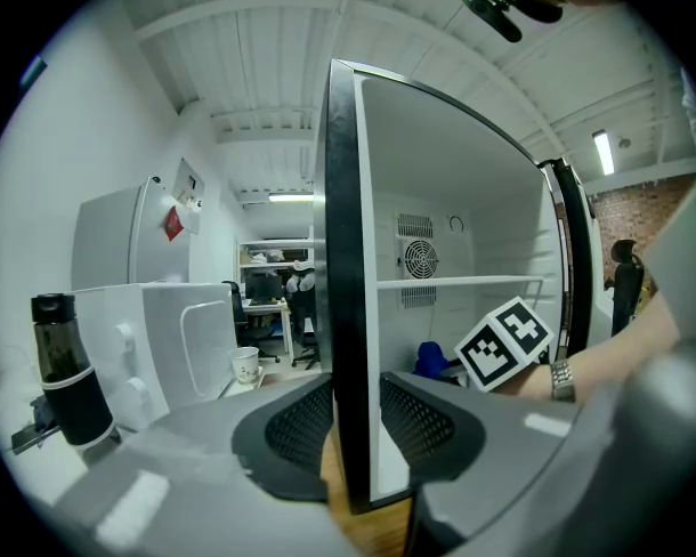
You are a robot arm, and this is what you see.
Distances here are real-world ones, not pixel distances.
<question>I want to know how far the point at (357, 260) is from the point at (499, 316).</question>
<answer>166 mm</answer>
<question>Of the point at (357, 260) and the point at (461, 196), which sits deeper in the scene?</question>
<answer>the point at (461, 196)</answer>
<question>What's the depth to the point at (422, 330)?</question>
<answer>344 mm</answer>
